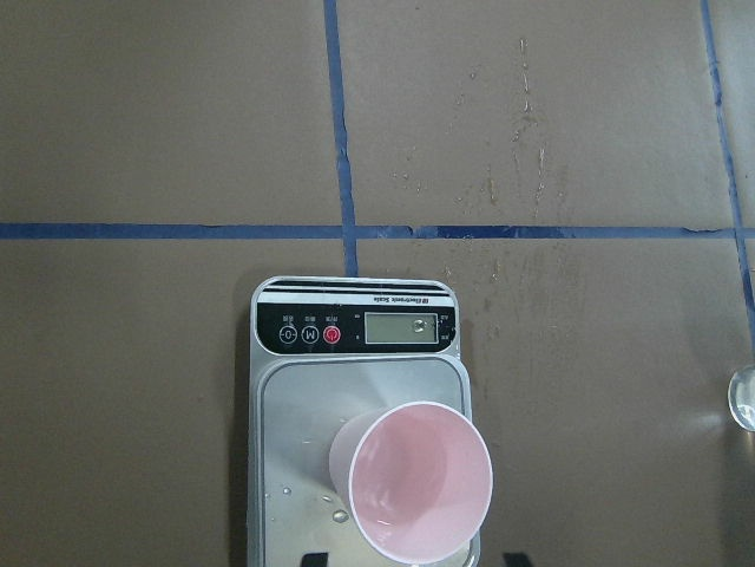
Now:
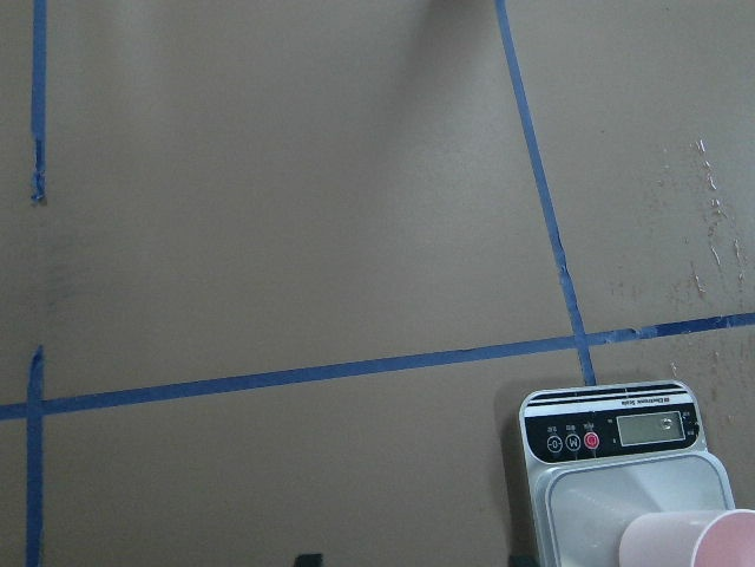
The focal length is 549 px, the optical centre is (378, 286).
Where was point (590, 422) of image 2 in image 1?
[334, 315]
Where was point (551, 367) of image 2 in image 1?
[309, 257]
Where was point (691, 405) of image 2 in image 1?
[452, 310]
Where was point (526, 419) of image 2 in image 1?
[259, 305]
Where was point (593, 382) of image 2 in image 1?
[356, 277]
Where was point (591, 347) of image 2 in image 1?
[360, 240]
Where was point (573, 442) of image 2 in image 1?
[310, 334]
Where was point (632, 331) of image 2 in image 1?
[409, 229]
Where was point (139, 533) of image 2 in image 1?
out of view
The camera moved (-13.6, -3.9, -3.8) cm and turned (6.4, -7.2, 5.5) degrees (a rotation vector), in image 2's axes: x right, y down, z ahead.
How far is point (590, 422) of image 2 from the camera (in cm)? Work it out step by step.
Match in image 1: (334, 315)
Lens distortion: small
Corrected for the turn = (334, 315) rotated by (-6.4, 7.2, -5.5) degrees = (409, 378)
Parallax in x = 409 - 590 = -181 px
Pixels from centre = 409 - 378 = 31 px
Depth = (focal length * move right - pixels from centre * move ahead) / parallax = (549 * (-13.6) - 31 * (-3.8)) / (-181) = (-7466.4 - (-117.8)) / (-181) = -7348.6 / (-181) = 40.6 cm
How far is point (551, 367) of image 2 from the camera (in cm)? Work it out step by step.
Match in image 1: (309, 257)
Lens distortion: small
Corrected for the turn = (309, 257) rotated by (-6.4, 7.2, -5.5) degrees = (379, 322)
Parallax in x = 379 - 551 = -172 px
Pixels from centre = 379 - 378 = 1 px
Depth = (focal length * move right - pixels from centre * move ahead) / parallax = (549 * (-13.6) - 1 * (-3.8)) / (-172) = (-7466.4 - (-3.8)) / (-172) = -7462.6 / (-172) = 43.4 cm
